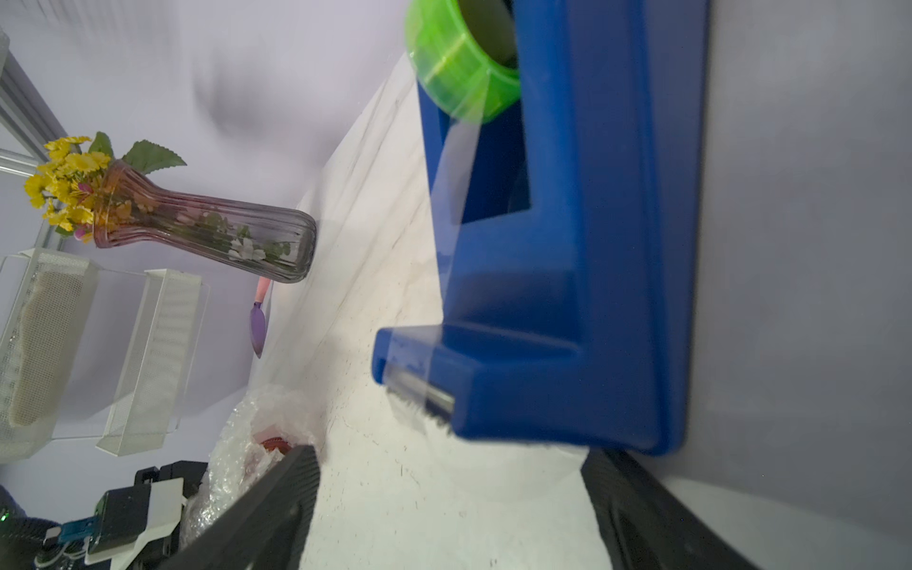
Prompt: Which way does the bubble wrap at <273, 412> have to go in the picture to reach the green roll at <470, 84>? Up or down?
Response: up

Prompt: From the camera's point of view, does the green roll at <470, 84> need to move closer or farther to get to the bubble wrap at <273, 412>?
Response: farther

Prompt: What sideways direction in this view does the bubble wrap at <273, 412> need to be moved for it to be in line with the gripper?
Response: right

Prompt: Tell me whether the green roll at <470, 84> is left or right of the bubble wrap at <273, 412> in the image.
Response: right

